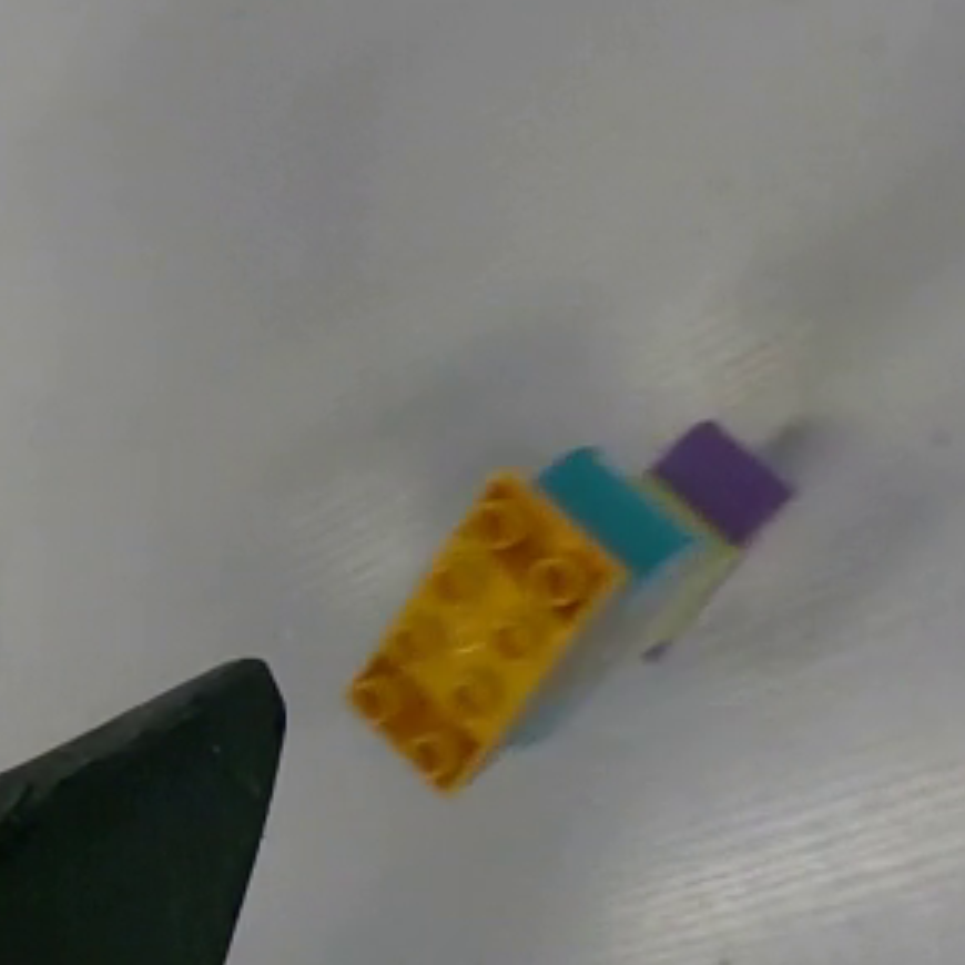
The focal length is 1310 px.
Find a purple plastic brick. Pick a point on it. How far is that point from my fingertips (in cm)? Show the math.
Where the fingertips would meet: at (623, 701), depth ~ 14.9 cm
Purple plastic brick: at (717, 477), depth ~ 34.0 cm
Forward = object depth - fingertip depth = 34.0 - 14.9 = 19.1 cm
Right of the fingertips ~ 1.7 cm
Down from the fingertips ~ -3.4 cm
Distance = sqrt(forward**2 + right**2 + down**2) = sqrt(19.1**2 + 1.7**2 + (-3.4)**2) = 19.5 cm
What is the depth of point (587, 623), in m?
0.25
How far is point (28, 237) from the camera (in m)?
0.43
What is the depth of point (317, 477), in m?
0.40
